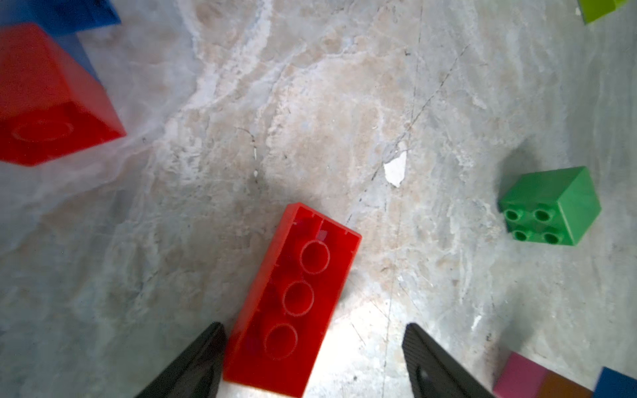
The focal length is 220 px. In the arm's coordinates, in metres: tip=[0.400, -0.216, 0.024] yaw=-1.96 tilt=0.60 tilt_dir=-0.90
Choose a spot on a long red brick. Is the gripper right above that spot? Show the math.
Long red brick: at (296, 296)
Spot straight below the gripper: (314, 329)
Offset right in the image ≈ -0.010 m
Offset up in the image ≈ 0.016 m
Image right, in the arm's axes = (cos(yaw), sin(yaw)) = (cos(-1.96), sin(-1.96)) = (-0.379, -0.925)
Image up, in the arm's axes = (-sin(yaw), cos(yaw)) = (0.925, -0.379)
Move = offset right × image right + offset up × image up = -0.010 × (-0.379, -0.925) + 0.016 × (0.925, -0.379) = (0.019, 0.003) m
Goal = tip + move = (0.400, -0.216) + (0.019, 0.003) = (0.419, -0.213) m
Distance to move = √(0.019² + 0.003²) = 0.019 m
Lined up (within 0.02 m)? 0.019 < 0.02, so yes
